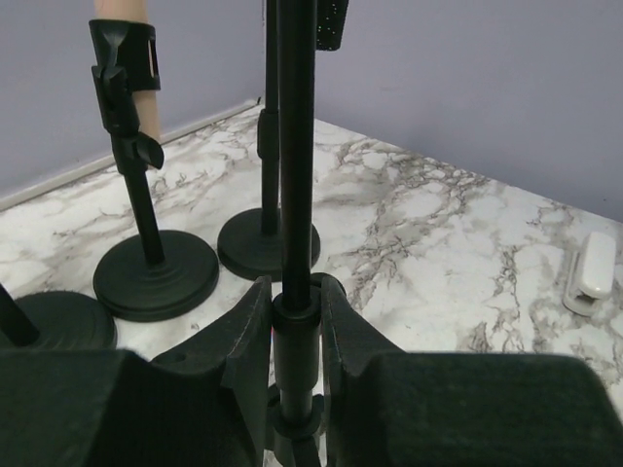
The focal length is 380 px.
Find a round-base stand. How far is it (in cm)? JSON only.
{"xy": [141, 292], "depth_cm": 33.1}
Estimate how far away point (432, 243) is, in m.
0.45
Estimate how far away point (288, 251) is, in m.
0.12
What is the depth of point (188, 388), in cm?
3.9
